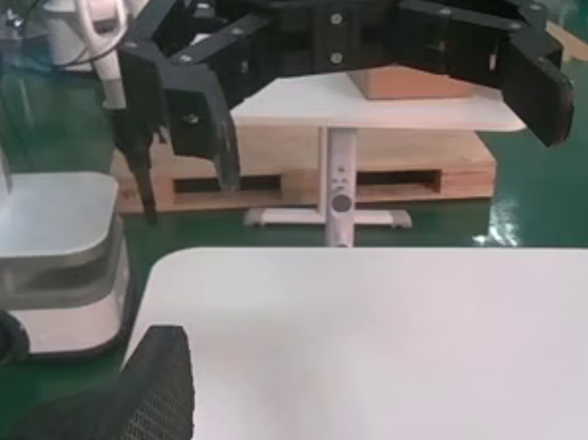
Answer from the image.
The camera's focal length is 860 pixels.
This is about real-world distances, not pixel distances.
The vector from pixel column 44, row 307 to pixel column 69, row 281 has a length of 0.09 metres.
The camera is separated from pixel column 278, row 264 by 0.93 metres.
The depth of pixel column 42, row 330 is 2.04 metres.
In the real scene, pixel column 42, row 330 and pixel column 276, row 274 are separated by 1.27 metres, point to point.
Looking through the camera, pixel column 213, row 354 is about 0.80 metres away.
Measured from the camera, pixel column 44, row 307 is 2.02 metres away.
